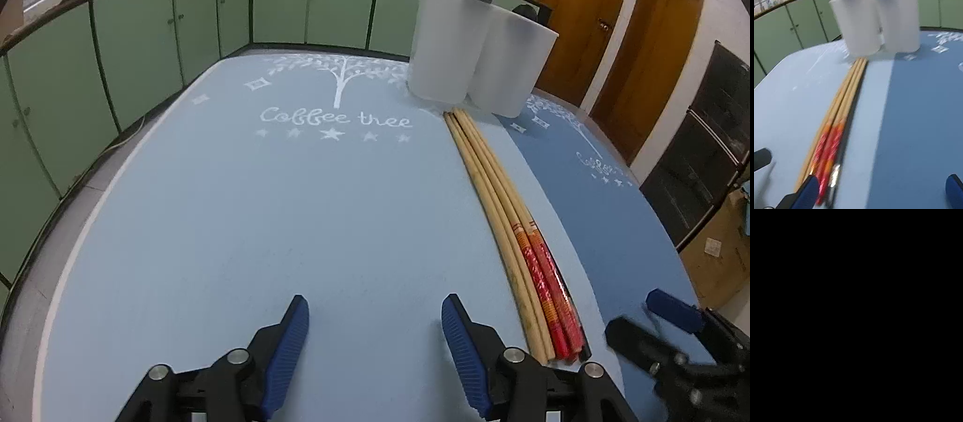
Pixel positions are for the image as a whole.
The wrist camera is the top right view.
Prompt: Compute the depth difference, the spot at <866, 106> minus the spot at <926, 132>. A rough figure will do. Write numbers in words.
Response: fifty-two millimetres

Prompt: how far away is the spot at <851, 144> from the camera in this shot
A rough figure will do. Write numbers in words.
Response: one hundred sixty-eight millimetres

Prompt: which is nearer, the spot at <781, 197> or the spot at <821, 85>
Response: the spot at <781, 197>

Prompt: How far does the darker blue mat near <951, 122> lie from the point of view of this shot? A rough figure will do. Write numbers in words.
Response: one hundred fifty-three millimetres

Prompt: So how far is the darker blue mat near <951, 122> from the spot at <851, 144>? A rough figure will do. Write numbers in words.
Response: one hundred five millimetres

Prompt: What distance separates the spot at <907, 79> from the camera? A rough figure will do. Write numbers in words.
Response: two hundred twenty-six millimetres

